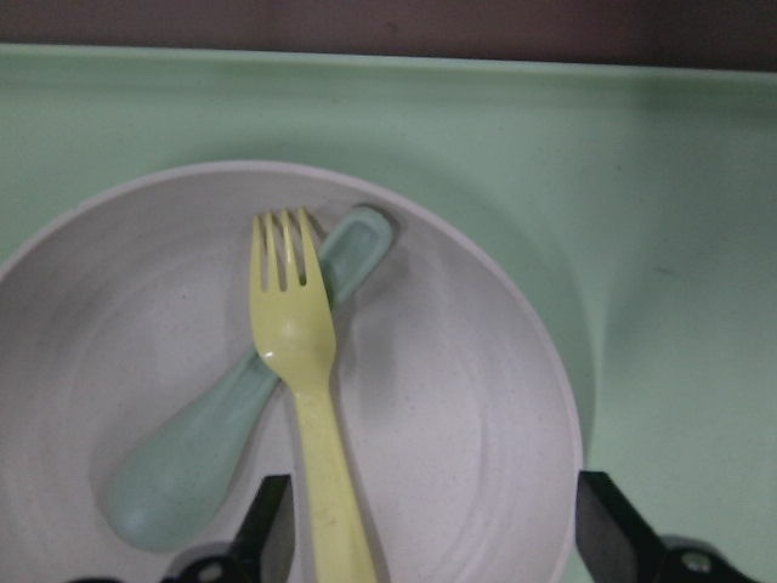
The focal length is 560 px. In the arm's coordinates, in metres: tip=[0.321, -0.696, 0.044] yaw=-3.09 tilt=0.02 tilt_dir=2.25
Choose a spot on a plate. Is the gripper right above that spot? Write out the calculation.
Plate: at (461, 413)
Where the gripper would land: (424, 446)
Error right in the picture ≈ 0.013 m
Error up in the picture ≈ 0.011 m
Picture right, in the arm's axes = (cos(yaw), sin(yaw)) = (cos(-3.09), sin(-3.09)) = (-0.999, -0.052)
Picture up, in the arm's axes = (-sin(yaw), cos(yaw)) = (0.052, -0.999)
Move = error right · picture right + error up · picture up = 0.013 · (-0.999, -0.052) + 0.011 · (0.052, -0.999) = (-0.012, -0.012) m
New position = tip + move = (0.321, -0.696) + (-0.012, -0.012) = (0.309, -0.708) m
Length of the move = √((-0.012)² + (-0.012)²) = 0.017 m
Lined up (within 0.02 m)? 0.017 < 0.02, so yes
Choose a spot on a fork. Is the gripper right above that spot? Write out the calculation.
Fork: at (295, 347)
Where the gripper would land: (424, 446)
Error right in the picture ≈ -0.041 m
Error up in the picture ≈ 0.040 m
Picture right, in the arm's axes = (cos(yaw), sin(yaw)) = (cos(-3.09), sin(-3.09)) = (-0.999, -0.052)
Picture up, in the arm's axes = (-sin(yaw), cos(yaw)) = (0.052, -0.999)
Move = error right · picture right + error up · picture up = -0.041 · (-0.999, -0.052) + 0.040 · (0.052, -0.999) = (0.043, -0.038) m
New position = tip + move = (0.321, -0.696) + (0.043, -0.038) = (0.364, -0.734) m
Length of the move = √(0.043² + (-0.038)²) = 0.057 m
Lined up (within 0.02 m)? 0.057 ≥ 0.02, so no
